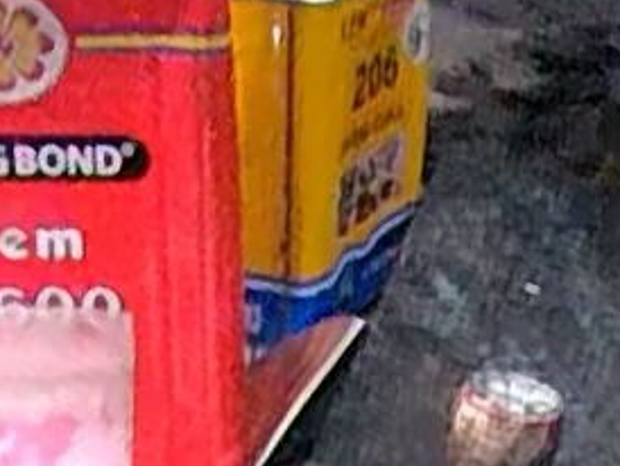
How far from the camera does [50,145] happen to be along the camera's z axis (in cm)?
69.8

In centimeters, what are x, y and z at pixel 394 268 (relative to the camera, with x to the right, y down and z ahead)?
(6.7, 2.7, 104.7)

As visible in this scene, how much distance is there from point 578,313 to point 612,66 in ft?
1.49

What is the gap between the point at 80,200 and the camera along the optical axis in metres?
0.72

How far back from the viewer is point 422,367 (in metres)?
0.92

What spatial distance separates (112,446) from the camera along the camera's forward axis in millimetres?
769

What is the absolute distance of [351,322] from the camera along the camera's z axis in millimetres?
886

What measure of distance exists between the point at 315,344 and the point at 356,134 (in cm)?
22.8

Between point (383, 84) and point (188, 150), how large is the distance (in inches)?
14.00

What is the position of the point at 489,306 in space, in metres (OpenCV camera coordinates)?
(0.135, 0.055, 1.003)

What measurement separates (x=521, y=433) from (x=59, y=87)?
28.7cm

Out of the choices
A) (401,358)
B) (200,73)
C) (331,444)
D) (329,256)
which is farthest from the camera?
(329,256)

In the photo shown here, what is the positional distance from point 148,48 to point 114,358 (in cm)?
18.5

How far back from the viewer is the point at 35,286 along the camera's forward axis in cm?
73.6

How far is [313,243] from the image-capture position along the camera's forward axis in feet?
3.33

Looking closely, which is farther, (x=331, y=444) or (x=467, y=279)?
(x=467, y=279)

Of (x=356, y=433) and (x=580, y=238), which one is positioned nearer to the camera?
(x=356, y=433)

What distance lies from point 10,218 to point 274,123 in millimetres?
304

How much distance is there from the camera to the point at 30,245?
726 millimetres

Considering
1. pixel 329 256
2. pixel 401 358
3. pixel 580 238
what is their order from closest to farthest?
1. pixel 401 358
2. pixel 329 256
3. pixel 580 238

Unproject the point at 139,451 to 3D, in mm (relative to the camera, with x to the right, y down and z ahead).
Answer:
(-97, 125, 771)

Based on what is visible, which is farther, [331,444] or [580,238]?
[580,238]

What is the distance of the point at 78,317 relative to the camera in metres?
0.74
